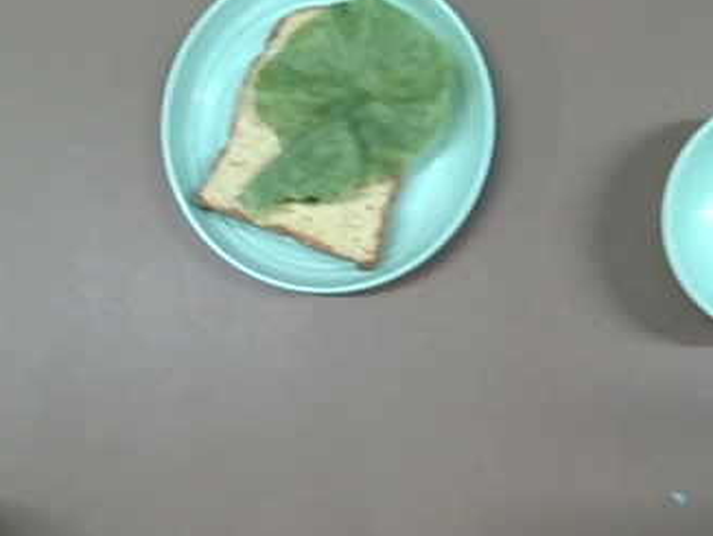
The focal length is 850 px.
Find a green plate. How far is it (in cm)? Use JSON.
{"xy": [445, 178], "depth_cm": 51.4}
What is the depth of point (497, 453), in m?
0.53
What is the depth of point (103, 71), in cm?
54.0
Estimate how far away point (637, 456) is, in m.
0.52
